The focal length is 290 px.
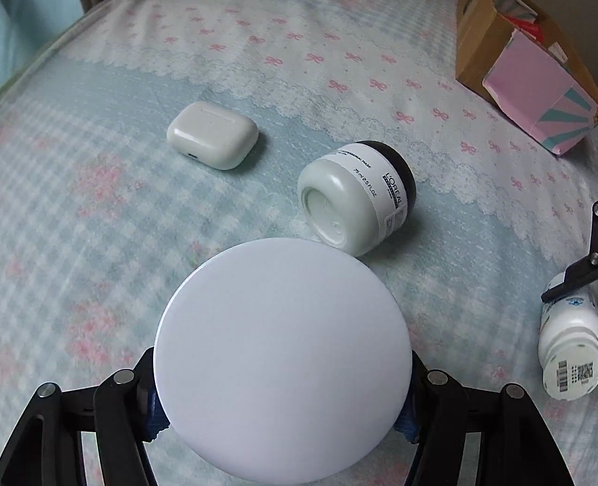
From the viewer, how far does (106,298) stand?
14.2cm

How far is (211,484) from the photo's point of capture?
11.4 centimetres

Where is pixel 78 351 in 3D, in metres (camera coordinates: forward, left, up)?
(0.128, 0.132, -0.066)

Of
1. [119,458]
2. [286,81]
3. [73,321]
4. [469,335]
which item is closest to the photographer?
[119,458]

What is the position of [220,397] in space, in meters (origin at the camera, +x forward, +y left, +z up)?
(0.063, 0.019, -0.038)

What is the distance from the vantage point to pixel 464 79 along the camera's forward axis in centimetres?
23.6

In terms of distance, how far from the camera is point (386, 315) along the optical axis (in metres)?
0.07

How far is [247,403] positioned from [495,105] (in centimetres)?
34.6

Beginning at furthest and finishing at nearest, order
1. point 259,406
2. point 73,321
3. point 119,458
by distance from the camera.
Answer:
1. point 73,321
2. point 259,406
3. point 119,458

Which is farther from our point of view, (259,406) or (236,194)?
(236,194)

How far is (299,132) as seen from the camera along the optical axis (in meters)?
0.19

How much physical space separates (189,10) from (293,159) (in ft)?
0.88

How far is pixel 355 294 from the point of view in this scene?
7.1cm

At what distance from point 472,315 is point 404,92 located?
0.630 feet

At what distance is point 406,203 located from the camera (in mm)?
140

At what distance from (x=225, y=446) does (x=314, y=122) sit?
0.654 ft

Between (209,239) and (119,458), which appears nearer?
(119,458)

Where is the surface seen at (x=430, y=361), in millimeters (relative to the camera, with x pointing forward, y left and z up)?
(150, -80, -70)

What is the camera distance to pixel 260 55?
0.716ft

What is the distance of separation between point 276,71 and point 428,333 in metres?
0.23

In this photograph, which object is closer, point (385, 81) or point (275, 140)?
point (275, 140)

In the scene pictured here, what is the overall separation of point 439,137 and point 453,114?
4.2 cm

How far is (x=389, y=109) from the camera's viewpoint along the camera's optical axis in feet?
0.69
